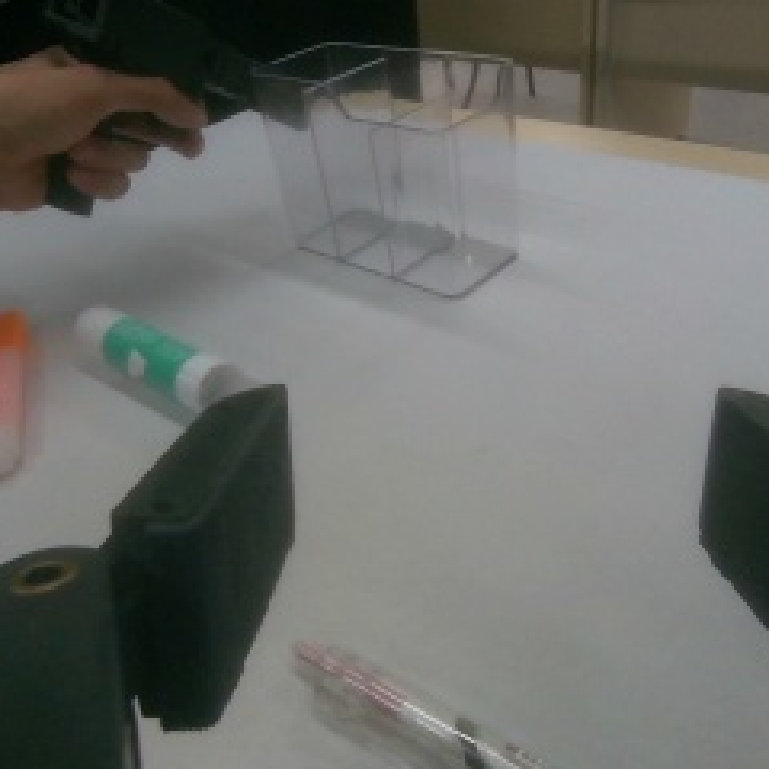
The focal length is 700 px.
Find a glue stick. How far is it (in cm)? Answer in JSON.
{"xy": [145, 354], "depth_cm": 30.3}
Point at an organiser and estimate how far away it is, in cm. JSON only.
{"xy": [392, 120], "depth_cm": 32.1}
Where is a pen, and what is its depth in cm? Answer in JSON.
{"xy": [357, 687], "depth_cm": 19.4}
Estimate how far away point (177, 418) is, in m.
0.303
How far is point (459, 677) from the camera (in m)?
0.198
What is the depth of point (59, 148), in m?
0.331
